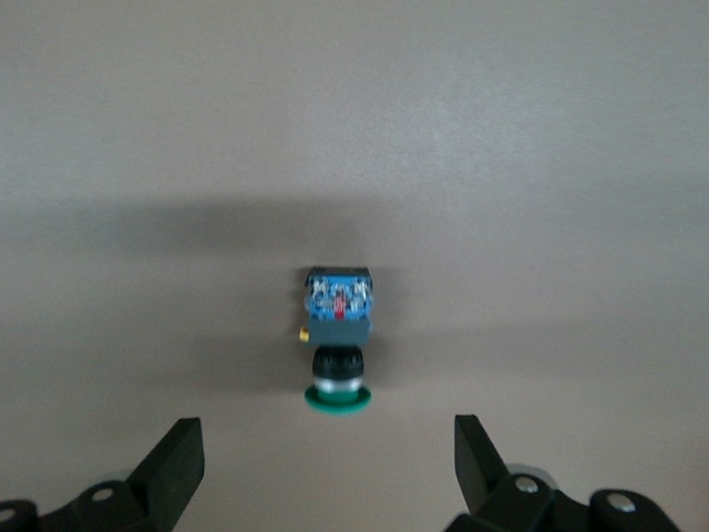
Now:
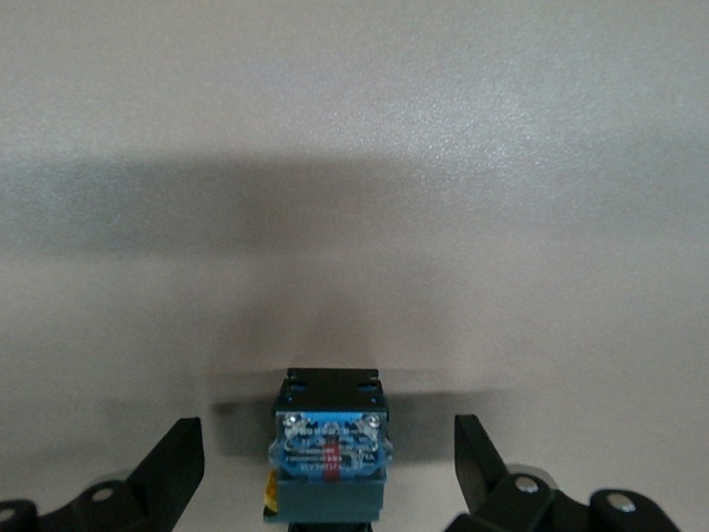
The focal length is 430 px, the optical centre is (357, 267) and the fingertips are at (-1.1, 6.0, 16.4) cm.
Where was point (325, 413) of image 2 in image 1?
[336, 276]
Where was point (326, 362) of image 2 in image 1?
[335, 261]
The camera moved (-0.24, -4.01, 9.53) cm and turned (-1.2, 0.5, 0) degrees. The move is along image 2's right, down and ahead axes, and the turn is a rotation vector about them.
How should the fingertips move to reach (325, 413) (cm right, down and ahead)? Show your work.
Match in image 1: (336, 276)
Lens distortion: small
Corrected for the turn = (336, 276) rotated by (1.2, -0.5, 0) degrees = (332, 267)
Shift in y = 267 - 413 = -146 px
Pixels from centre = 267 - 267 = 0 px
Depth = (focal length · move down - pixels from centre · move ahead) / shift = (430 · (-4.01) - 0 · 9.53) / (-146) = (-1724.3 - 0) / (-146) = -1724.3 / (-146) = 11.8 cm
Right of the camera = (x - centre x) · depth / focal length = (325 - 357) · 11.8 / 430 = -0.9 cm
Down from the camera = (y - centre y) · depth / focal length = (413 - 267) · 11.8 / 430 = 4.0 cm
Offset = (right, down, depth) - fingertips = (-0.9, 4.0, 11.8) - (-1.1, 6.0, 16.4) = (0.2, -2.0, -4.6) cm
Is that point where the fingertips would close? no
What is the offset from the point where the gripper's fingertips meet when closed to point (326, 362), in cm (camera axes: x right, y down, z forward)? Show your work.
Match in image 1: (335, 261)
Lens distortion: small
Corrected for the turn = (335, 261) rotated by (1.2, -0.5, 0) degrees = (331, 252)
Shift in y = 252 - 362 = -110 px
Pixels from centre = 252 - 267 = -15 px
Depth = (focal length · move down - pixels from centre · move ahead) / shift = (430 · (-4.01) - (-15) · 9.53) / (-110) = (-1724.3 - (-142.95)) / (-110) = -1581.35 / (-110) = 14.4 cm
Right of the camera = (x - centre x) · depth / focal length = (326 - 357) · 14.4 / 430 = -1.0 cm
Down from the camera = (y - centre y) · depth / focal length = (362 - 267) · 14.4 / 430 = 3.2 cm
Offset = (right, down, depth) - fingertips = (-1.0, 3.2, 14.4) - (-1.1, 6.0, 16.4) = (0.1, -2.8, -2.0) cm
Is that point where the fingertips would close? no
